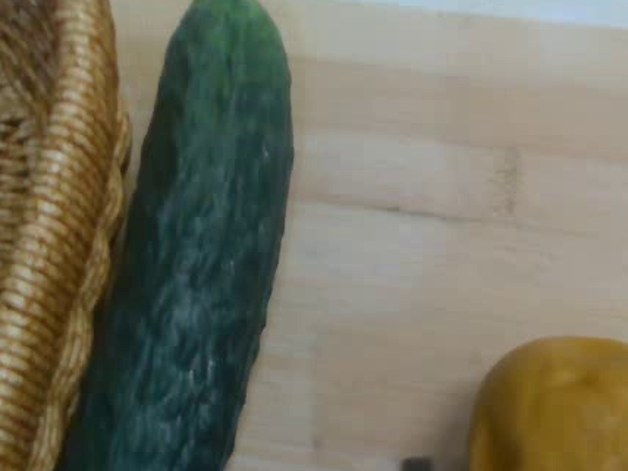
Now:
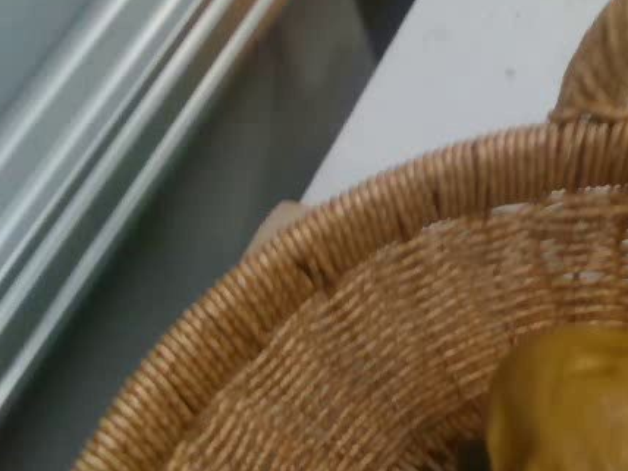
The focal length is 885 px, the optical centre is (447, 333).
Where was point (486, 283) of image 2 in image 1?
out of view
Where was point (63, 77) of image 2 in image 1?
out of view
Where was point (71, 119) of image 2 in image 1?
out of view
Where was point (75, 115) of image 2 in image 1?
out of view
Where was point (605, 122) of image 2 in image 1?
out of view
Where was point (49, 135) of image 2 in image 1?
out of view
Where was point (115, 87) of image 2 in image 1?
out of view
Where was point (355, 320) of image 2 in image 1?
out of view
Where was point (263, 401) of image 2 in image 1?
out of view
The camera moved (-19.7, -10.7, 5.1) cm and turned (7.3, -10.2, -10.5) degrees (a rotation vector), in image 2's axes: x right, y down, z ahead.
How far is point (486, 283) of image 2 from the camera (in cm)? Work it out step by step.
In image 1: out of view, so can't triangulate
Estimated depth ~ 28.0 cm
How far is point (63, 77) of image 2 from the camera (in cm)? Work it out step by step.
In image 1: out of view, so can't triangulate
Estimated depth ~ 35.6 cm
